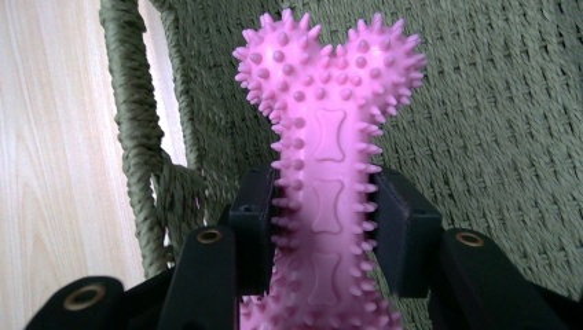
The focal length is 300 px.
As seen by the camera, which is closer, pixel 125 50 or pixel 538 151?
pixel 125 50

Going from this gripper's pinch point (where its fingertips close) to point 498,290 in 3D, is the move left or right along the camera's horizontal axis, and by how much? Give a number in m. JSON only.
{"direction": "right", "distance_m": 0.027}

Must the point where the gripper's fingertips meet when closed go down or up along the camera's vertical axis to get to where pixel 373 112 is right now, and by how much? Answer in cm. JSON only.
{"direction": "up", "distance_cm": 2.1}

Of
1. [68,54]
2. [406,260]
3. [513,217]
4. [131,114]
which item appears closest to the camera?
[406,260]

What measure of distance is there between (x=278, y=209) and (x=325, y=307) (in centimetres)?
2.8

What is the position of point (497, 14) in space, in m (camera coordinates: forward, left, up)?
(0.196, -0.136, 0.099)

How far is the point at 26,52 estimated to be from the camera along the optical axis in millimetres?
244

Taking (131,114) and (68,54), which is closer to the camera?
(131,114)

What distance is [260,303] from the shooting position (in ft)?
0.27

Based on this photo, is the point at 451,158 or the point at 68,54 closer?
the point at 451,158

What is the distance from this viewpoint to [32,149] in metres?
0.24

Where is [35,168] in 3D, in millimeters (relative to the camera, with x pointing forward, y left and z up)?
(234, 202, -3)

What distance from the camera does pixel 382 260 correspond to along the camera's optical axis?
0.08 meters

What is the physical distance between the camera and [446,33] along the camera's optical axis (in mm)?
199

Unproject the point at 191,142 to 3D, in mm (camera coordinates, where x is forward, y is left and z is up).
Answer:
(141, 47, 11)

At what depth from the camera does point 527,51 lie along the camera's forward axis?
0.632 ft

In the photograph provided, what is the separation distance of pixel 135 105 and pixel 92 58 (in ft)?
0.61

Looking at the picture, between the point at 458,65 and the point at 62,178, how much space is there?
30.0 cm

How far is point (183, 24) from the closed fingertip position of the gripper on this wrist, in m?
0.12

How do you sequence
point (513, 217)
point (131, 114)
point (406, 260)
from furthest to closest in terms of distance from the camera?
point (513, 217) → point (131, 114) → point (406, 260)

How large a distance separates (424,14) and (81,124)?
0.872ft

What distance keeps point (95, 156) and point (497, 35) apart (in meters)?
0.30

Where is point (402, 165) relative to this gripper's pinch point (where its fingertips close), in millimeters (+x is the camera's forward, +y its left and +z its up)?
(84, -64, 6)

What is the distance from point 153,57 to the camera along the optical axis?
0.23 meters

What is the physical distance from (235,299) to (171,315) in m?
0.01

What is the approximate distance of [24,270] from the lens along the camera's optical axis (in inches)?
8.98

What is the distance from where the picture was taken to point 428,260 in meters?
0.07
